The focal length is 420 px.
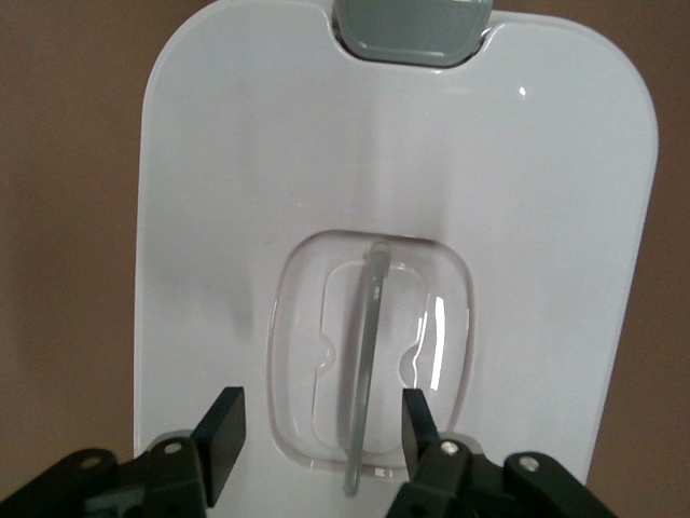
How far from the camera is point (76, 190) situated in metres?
0.346

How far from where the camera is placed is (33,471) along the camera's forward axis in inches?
15.31

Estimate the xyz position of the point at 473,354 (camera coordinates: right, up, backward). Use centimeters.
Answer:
(6.0, -4.3, -19.9)

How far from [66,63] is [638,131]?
395 millimetres

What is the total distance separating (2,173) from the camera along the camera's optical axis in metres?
0.346

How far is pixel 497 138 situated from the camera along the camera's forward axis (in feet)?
0.583

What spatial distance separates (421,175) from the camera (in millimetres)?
183

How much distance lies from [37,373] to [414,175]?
38.7 centimetres

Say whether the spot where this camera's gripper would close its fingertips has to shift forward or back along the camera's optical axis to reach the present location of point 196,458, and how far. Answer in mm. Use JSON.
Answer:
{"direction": "back", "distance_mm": 54}

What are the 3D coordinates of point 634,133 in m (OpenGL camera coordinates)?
(0.121, 0.055, -0.175)

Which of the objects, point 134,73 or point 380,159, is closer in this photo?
point 380,159

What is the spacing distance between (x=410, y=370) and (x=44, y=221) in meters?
0.335

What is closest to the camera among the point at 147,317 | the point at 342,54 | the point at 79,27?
the point at 342,54

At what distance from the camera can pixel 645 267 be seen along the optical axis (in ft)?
1.096

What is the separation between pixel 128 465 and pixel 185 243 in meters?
0.104

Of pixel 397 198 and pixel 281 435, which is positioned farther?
pixel 281 435

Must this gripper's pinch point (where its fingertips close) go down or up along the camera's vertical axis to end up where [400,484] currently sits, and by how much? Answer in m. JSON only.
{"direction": "down", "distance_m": 0.049}

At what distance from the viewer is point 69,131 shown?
339 millimetres

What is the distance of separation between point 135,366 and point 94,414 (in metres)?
0.221

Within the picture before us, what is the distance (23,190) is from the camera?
0.348m

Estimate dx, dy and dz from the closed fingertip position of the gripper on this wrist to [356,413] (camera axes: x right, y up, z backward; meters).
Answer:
(0.014, -0.012, -0.041)

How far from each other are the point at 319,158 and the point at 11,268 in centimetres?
33.3

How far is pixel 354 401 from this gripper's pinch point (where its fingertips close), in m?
0.043

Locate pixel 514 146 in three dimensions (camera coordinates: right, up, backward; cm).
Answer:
(7.1, 5.0, -17.8)

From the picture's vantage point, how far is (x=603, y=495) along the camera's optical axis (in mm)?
368

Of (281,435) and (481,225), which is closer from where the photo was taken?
(481,225)

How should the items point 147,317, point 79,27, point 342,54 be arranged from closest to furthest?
point 342,54, point 147,317, point 79,27
